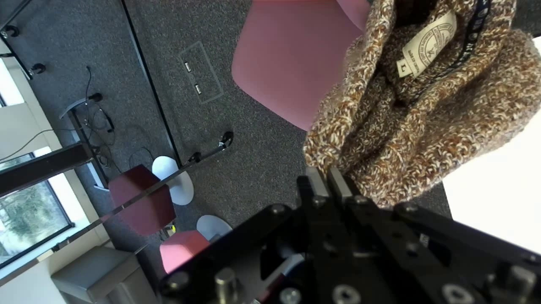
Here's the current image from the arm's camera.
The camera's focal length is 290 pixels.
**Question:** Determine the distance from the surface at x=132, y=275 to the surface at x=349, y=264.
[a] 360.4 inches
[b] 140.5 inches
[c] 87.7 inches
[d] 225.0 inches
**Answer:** b

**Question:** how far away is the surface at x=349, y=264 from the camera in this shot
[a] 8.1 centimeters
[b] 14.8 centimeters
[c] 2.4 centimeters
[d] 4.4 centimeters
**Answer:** a

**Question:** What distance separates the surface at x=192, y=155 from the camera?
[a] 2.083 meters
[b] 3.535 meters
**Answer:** a

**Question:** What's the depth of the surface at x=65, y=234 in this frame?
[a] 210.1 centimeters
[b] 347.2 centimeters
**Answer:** b

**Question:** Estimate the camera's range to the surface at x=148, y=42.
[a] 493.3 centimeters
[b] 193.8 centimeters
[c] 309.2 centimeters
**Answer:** b

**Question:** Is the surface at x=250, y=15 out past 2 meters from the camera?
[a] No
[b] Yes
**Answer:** a

